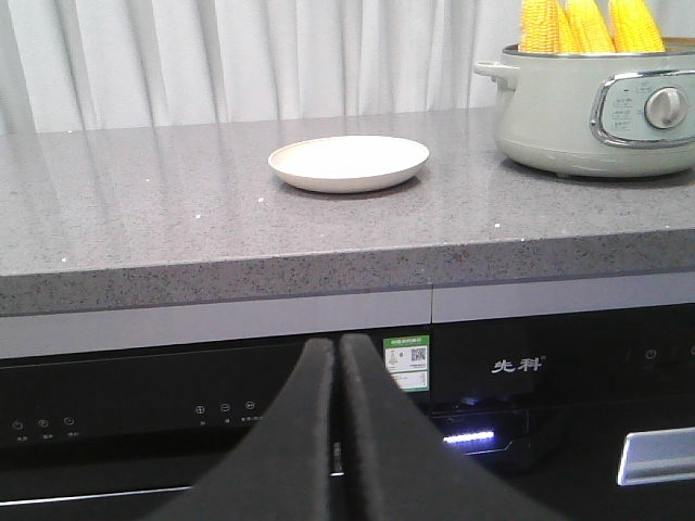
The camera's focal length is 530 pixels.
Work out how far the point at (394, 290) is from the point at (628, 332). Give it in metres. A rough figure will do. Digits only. 0.24
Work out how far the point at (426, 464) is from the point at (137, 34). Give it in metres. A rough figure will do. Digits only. 1.07
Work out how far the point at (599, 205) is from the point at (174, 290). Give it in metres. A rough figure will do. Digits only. 0.42
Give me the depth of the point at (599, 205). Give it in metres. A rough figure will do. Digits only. 0.54
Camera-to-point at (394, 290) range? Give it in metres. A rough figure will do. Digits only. 0.50
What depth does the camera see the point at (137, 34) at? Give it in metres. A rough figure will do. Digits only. 0.99
